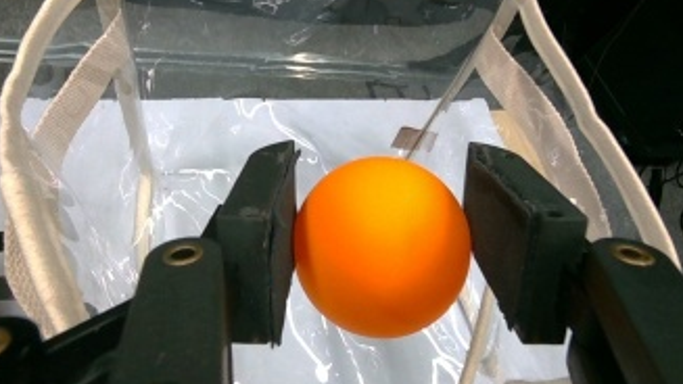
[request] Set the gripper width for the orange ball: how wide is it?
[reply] Roughly 35 millimeters
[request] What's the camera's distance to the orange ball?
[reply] Roughly 85 millimeters
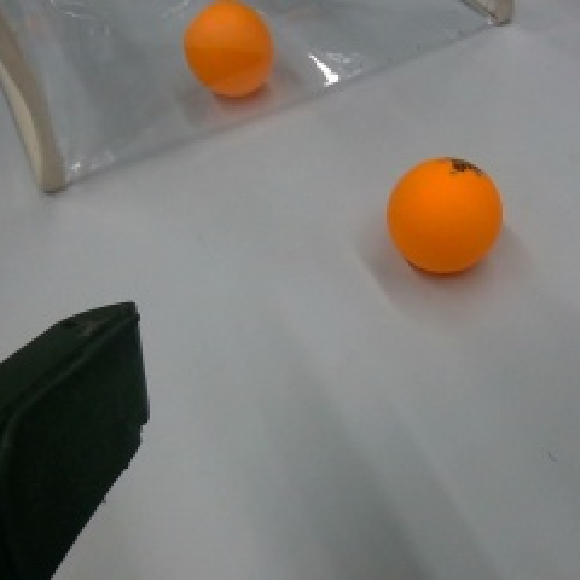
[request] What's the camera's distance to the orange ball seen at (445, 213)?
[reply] Roughly 168 millimeters
